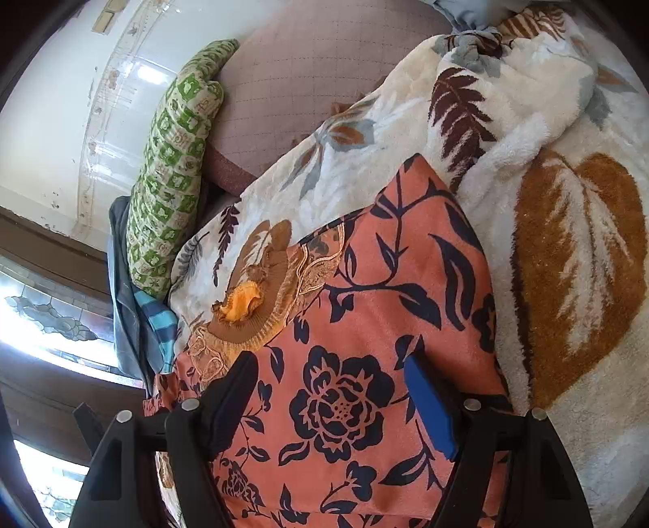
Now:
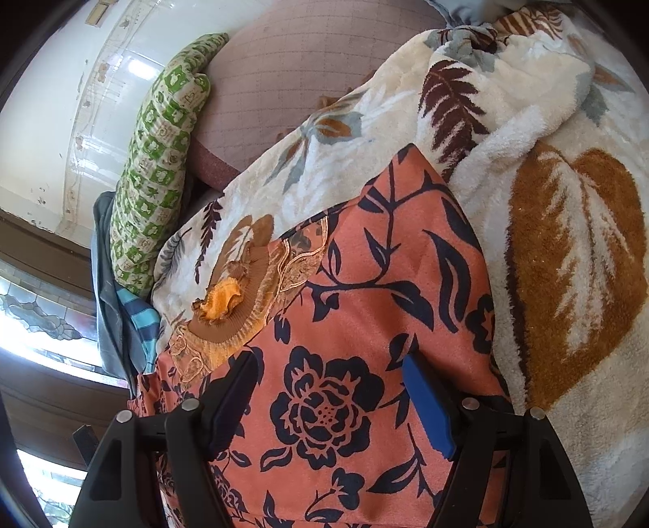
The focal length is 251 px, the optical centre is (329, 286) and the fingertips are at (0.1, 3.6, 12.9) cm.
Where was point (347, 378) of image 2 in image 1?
[362, 376]
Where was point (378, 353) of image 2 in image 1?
[388, 352]
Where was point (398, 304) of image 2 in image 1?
[404, 305]
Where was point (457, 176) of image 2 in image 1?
[466, 183]
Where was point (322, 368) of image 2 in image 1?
[339, 366]
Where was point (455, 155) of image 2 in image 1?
[463, 164]
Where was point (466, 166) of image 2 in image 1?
[474, 174]
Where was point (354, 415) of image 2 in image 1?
[368, 410]
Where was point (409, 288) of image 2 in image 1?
[415, 290]
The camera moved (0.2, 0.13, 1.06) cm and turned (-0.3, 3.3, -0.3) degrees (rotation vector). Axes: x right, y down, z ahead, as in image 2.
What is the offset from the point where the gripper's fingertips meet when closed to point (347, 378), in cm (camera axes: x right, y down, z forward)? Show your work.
Match in image 1: (362, 376)
Lens distortion: small
Corrected for the turn = (362, 376) rotated by (0.3, -3.3, 0.3) degrees = (347, 374)
Parallax in y = 374 − 378 = -4 px, too small to triangulate
Estimated depth ≈ 12.8 cm
Right of the camera ≈ 1.0 cm
Down from the camera ≈ 5.0 cm
Offset = (right, down, depth) − fingertips = (1.0, 5.0, 12.8) − (0.1, 3.6, 12.9) = (0.9, 1.4, -0.1) cm
Would closing now pinch that exact spot? maybe
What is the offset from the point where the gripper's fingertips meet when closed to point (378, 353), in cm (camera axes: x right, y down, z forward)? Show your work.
Match in image 1: (388, 352)
Lens distortion: small
Corrected for the turn = (388, 352) rotated by (0.3, -3.3, 0.3) degrees = (373, 350)
Parallax in x = 373 − 378 = -5 px, too small to triangulate
Estimated depth ≈ 12.0 cm
Right of the camera = (x − centre x) × depth / focal length = (378 − 329) × 12.0 / 251 = 2.3 cm
Down from the camera = (y − centre y) × depth / focal length = (353 − 286) × 12.0 / 251 = 3.2 cm
Offset = (right, down, depth) − fingertips = (2.3, 3.2, 12.0) − (0.1, 3.6, 12.9) = (2.2, -0.4, -0.9) cm
Would closing now pinch that exact spot? maybe
